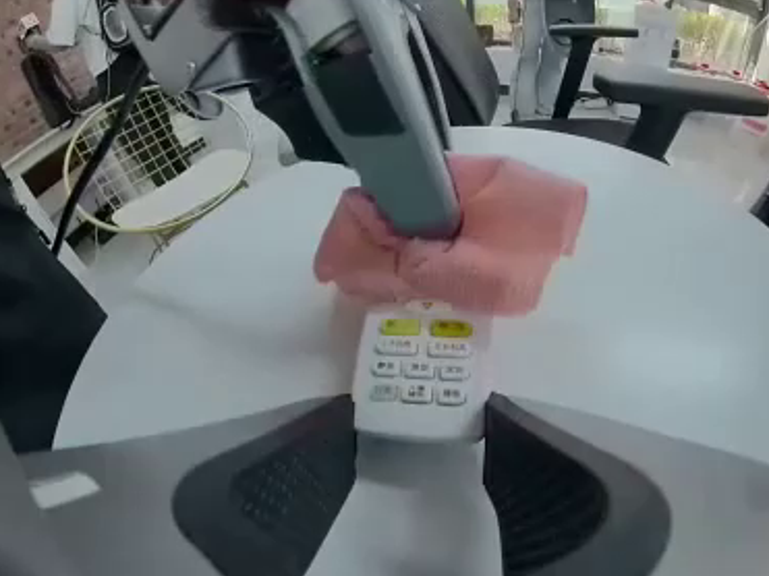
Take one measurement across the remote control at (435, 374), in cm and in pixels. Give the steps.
Physical span: about 4.8 cm
Opposite edges: (357, 367), (487, 379)
Span in pixels = sqrt((487 - 357)^2 + (379 - 367)^2) = 131 px
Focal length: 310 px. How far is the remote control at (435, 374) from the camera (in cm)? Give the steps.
Depth = focal length * physical span / span in pixels = 310 * 4.8 / 131 = 11.4 cm
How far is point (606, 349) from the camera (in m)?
0.13
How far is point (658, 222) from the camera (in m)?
0.19
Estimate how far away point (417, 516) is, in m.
0.09
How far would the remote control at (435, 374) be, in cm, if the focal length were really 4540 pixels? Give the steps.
Depth = focal length * physical span / span in pixels = 4540 * 4.8 / 131 = 166.4 cm
